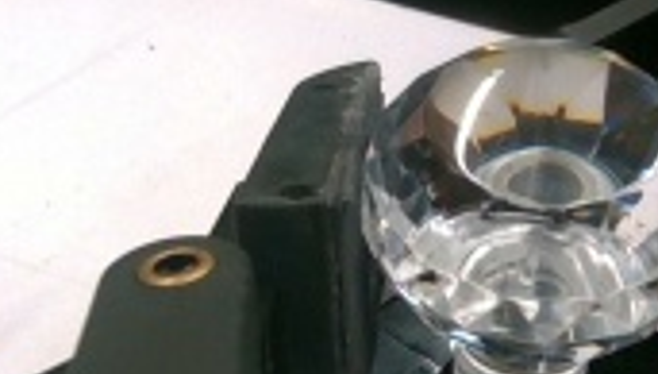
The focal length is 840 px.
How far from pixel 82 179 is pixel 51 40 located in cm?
11.9

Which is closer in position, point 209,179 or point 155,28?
point 209,179

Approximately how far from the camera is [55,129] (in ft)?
1.210

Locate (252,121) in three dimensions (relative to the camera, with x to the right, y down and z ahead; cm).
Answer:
(-3.2, -2.9, 38.5)

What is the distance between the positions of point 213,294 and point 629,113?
0.046 metres

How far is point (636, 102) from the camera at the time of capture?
0.284 ft

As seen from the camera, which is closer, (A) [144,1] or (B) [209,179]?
(B) [209,179]

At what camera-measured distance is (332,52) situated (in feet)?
1.467

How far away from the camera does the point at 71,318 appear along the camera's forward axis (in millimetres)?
283

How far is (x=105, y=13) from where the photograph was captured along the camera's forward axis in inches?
18.12

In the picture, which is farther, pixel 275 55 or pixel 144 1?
pixel 144 1

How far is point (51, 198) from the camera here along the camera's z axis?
0.332 meters

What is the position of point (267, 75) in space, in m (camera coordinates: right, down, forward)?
(-0.028, -0.055, 0.421)

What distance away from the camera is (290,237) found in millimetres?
81

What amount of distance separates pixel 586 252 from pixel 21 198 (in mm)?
286

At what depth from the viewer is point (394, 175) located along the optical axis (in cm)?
8.9

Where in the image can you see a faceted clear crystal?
[540,206]

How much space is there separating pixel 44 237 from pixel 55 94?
99 mm
